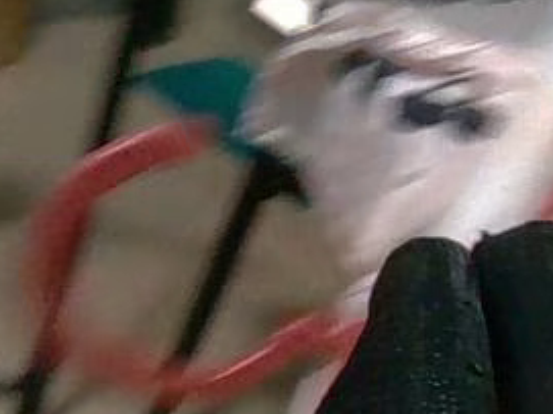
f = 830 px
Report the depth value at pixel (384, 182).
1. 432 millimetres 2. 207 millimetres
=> 1. 432 millimetres
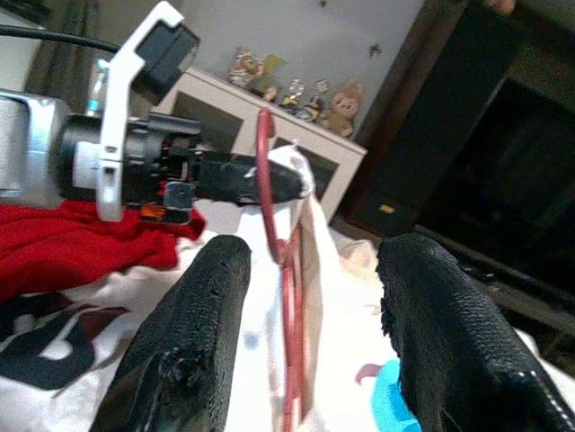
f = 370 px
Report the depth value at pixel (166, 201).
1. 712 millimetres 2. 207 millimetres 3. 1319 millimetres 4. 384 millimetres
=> 2. 207 millimetres
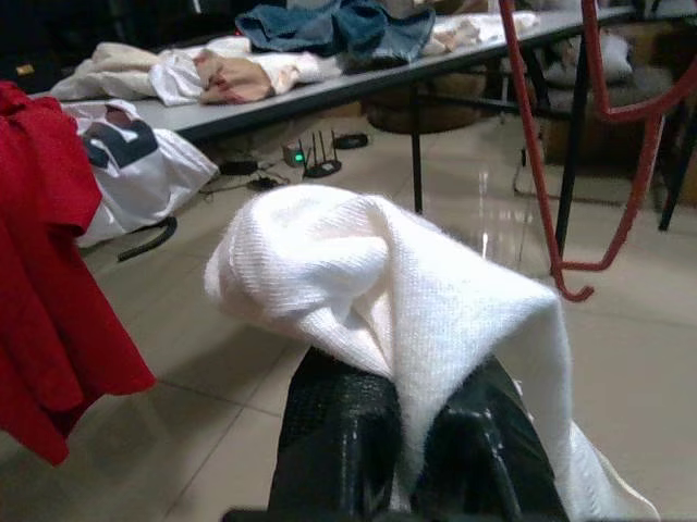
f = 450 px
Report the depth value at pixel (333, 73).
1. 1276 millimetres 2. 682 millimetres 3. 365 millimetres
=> 2. 682 millimetres
